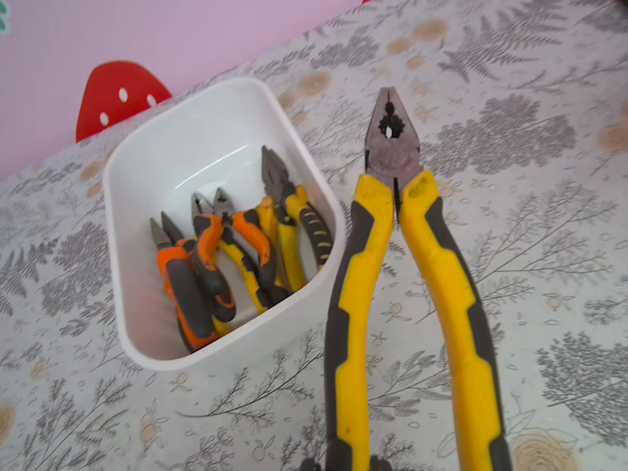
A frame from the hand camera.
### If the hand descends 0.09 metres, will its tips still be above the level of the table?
yes

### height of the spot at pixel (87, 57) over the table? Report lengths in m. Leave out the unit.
0.072

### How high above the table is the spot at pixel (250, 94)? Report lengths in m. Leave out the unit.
0.058

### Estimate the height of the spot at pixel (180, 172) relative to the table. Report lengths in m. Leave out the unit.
0.029

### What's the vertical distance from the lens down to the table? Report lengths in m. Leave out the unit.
0.227

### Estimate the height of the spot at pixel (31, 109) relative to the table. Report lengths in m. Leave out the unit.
0.055

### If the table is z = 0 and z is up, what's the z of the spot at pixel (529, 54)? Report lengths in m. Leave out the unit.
0.000

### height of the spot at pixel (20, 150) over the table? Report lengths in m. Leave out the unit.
0.027

